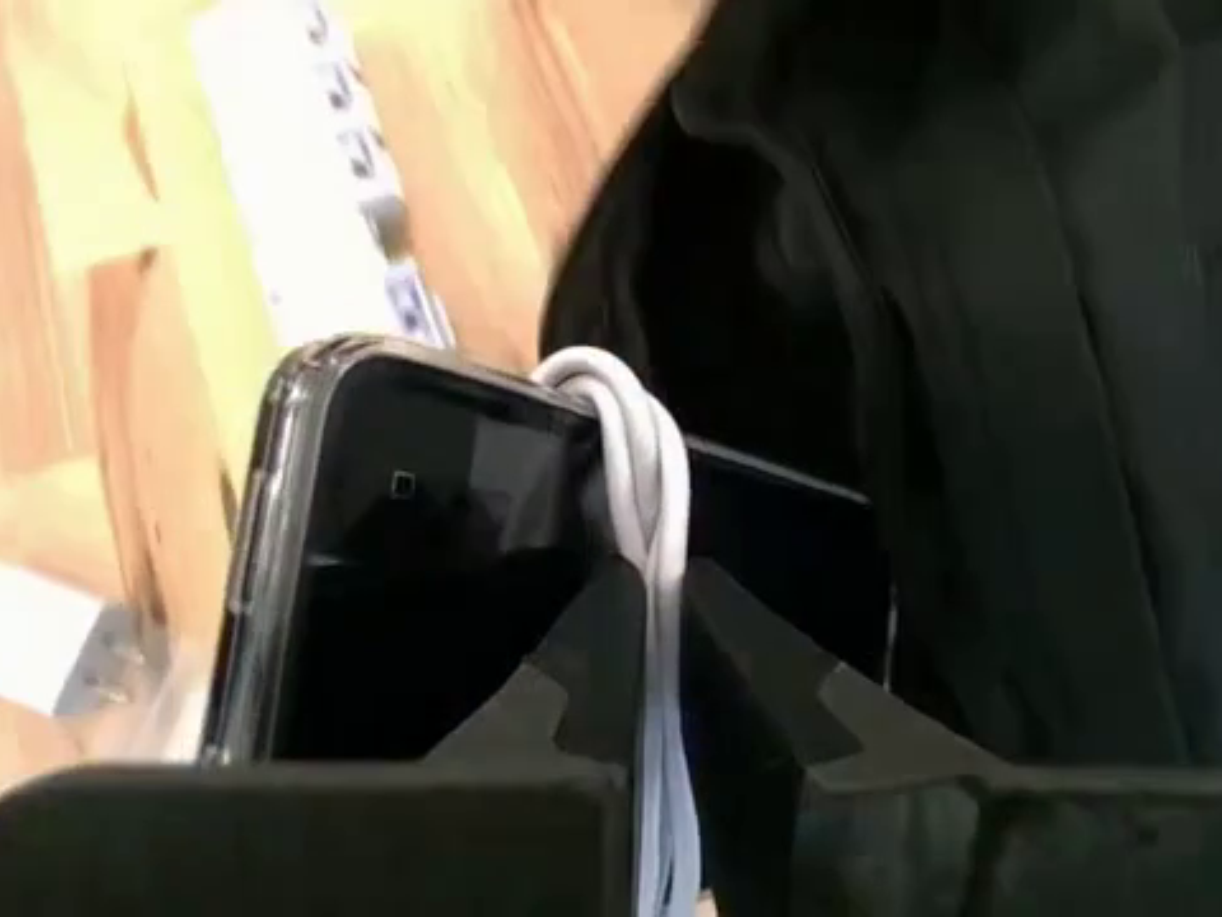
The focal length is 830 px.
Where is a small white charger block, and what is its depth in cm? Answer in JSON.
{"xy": [36, 640], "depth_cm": 25.9}
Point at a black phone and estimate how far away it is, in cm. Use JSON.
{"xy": [421, 548], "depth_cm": 10.2}
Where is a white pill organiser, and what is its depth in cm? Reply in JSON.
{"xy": [309, 161], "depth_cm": 29.1}
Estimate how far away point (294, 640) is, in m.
0.09
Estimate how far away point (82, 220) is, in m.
0.31
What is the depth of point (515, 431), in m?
0.11
